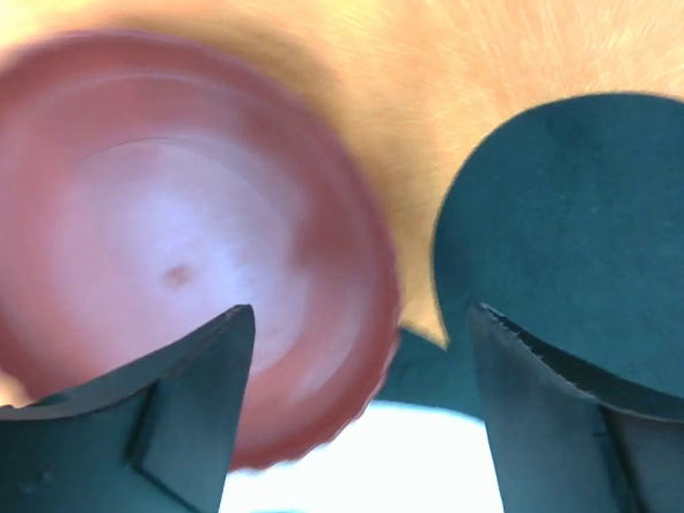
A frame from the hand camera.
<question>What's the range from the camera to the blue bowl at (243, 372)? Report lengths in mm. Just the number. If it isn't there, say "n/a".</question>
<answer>n/a</answer>
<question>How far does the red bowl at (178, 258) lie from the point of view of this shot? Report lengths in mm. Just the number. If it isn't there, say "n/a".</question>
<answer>187</answer>
